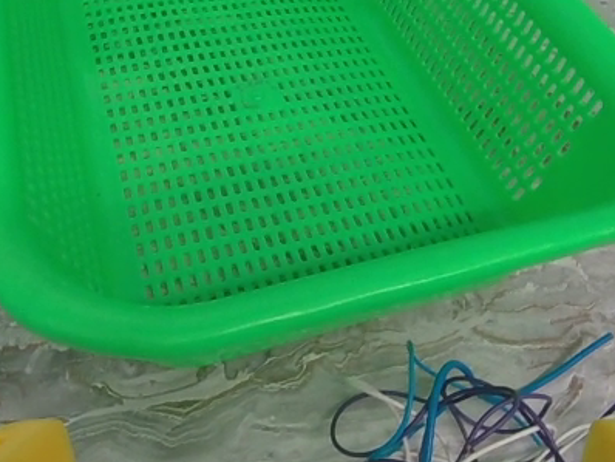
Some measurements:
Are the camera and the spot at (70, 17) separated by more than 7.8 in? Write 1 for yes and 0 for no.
1
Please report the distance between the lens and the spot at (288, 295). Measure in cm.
17.1 cm
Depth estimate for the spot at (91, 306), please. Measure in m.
0.164 m
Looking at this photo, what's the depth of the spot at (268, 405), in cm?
25.1 cm
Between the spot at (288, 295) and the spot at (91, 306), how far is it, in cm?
5.3 cm
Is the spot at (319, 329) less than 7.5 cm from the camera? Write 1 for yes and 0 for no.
0
